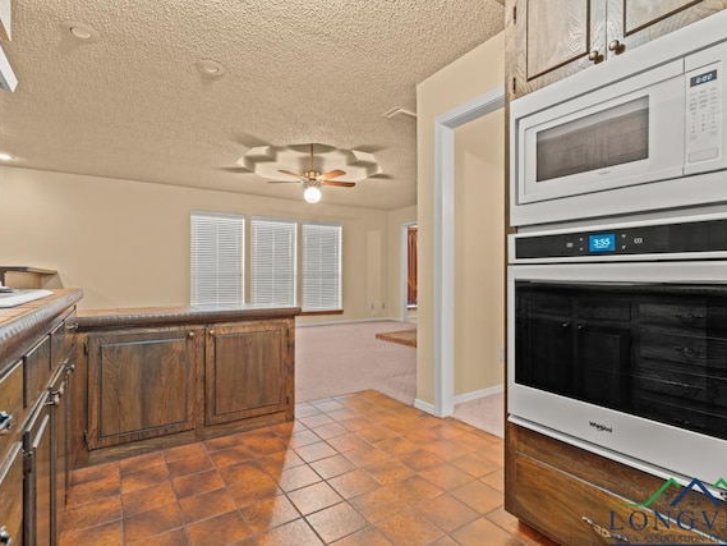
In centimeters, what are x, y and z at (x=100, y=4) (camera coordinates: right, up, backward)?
(-152, 155, -244)

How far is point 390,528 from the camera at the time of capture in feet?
5.66

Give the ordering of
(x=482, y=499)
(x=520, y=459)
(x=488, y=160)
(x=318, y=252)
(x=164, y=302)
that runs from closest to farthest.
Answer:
1. (x=520, y=459)
2. (x=482, y=499)
3. (x=488, y=160)
4. (x=164, y=302)
5. (x=318, y=252)

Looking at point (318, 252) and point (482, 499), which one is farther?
point (318, 252)

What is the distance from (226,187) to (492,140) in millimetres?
5126

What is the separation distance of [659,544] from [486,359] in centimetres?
245

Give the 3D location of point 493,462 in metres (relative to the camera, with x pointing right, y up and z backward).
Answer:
(0.73, -1.06, -2.32)

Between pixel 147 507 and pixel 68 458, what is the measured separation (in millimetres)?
414

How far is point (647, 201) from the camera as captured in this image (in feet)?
3.92

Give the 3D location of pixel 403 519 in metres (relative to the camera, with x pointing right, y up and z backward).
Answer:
(0.17, -1.06, -1.79)

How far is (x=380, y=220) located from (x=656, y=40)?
8.38 m

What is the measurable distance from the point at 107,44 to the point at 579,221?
317 cm

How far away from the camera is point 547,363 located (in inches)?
58.7

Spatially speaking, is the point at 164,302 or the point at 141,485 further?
the point at 164,302

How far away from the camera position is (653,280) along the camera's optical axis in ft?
3.86

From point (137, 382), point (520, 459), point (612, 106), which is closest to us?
point (612, 106)

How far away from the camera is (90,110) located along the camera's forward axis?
399 centimetres

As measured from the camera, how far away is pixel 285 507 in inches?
74.3

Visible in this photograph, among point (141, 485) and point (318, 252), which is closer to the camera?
point (141, 485)

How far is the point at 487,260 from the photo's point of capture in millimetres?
3626

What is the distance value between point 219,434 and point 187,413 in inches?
10.2

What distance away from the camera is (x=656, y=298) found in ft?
3.88

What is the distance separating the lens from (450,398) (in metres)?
3.15
